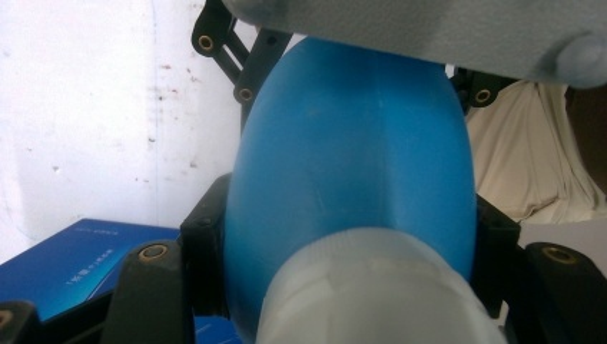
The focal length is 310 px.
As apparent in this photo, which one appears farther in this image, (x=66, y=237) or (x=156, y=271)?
(x=66, y=237)

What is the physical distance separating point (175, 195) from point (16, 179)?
18.3cm

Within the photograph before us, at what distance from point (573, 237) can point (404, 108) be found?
44.2 cm

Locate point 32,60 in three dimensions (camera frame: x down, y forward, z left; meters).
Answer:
(-0.113, 0.312, 0.274)

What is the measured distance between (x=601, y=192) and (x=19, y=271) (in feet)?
1.932

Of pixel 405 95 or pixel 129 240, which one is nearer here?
pixel 405 95

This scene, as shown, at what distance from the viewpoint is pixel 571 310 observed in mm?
54

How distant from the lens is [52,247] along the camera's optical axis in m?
0.311

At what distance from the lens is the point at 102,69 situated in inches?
12.34

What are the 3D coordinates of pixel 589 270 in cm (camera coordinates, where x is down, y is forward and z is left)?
(2.0, 6.4, -6.0)

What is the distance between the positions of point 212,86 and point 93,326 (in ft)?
0.930

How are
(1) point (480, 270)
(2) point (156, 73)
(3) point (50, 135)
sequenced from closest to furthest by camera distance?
(1) point (480, 270)
(2) point (156, 73)
(3) point (50, 135)

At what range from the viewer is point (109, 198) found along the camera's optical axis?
1.172 ft

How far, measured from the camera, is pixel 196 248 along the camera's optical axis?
0.249 ft

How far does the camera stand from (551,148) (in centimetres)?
34.7

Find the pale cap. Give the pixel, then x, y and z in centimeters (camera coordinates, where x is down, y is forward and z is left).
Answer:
(372, 294), at (1.9, 4.8, -1.1)

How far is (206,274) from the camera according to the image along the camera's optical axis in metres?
0.077

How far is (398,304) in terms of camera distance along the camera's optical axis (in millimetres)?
47
